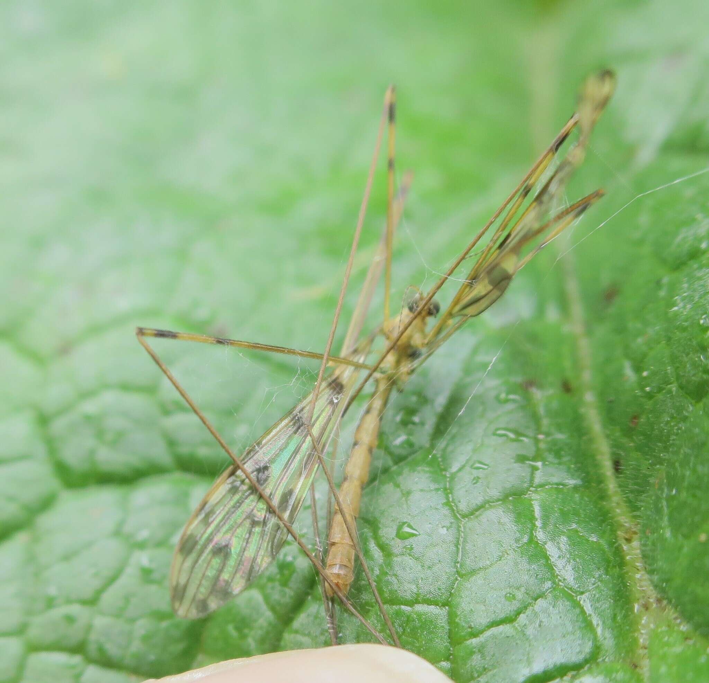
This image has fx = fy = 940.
wondering how long the crane fly is

2.4 centimeters

What's the range from the camera to the crane fly?

3.4 centimeters

